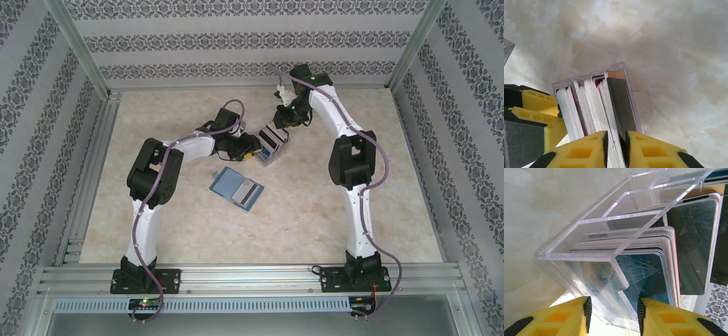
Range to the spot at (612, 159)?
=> 0.124 m
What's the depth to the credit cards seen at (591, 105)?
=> 0.124 m
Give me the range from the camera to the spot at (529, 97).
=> 0.173 m
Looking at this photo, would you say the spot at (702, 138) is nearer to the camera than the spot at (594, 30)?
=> yes
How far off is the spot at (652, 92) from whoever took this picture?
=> 0.170 m
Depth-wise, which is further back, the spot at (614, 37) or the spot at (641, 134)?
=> the spot at (614, 37)
